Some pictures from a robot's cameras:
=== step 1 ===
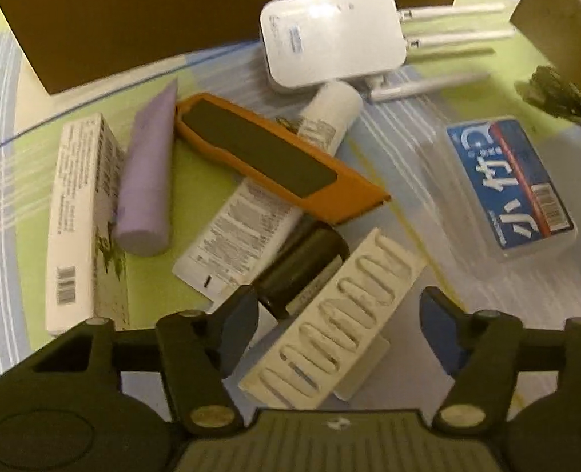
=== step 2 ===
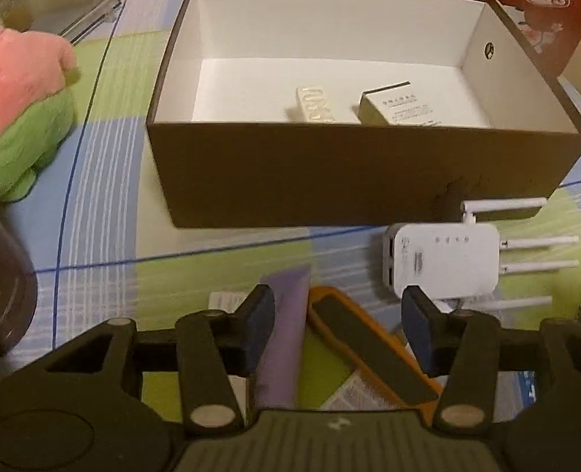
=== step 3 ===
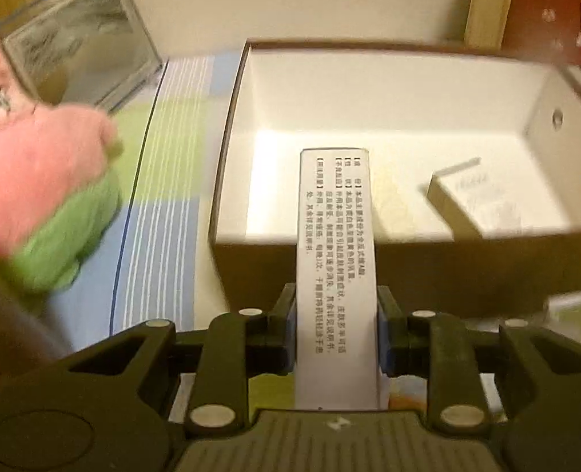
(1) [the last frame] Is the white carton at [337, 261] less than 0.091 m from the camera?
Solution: No
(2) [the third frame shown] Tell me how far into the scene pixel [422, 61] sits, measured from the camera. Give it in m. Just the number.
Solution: 0.390
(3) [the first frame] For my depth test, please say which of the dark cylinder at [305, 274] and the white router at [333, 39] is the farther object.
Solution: white router
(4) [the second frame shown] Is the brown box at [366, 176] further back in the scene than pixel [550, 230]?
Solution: No
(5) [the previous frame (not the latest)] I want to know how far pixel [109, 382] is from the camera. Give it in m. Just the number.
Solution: 0.072
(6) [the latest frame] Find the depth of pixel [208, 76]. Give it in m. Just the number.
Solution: 0.553
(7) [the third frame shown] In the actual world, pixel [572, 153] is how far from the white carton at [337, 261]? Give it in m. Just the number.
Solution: 0.372
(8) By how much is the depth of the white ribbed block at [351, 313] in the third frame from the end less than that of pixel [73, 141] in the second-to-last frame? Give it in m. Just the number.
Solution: 0.237
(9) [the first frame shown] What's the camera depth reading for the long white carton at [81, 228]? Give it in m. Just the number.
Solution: 0.187
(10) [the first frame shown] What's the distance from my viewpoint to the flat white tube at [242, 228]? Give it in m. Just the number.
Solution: 0.218
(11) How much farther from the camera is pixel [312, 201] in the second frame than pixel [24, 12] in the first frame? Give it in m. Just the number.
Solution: 0.117
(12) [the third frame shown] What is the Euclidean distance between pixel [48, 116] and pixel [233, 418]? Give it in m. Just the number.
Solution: 0.322
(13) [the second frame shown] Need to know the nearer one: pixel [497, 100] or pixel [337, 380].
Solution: pixel [337, 380]
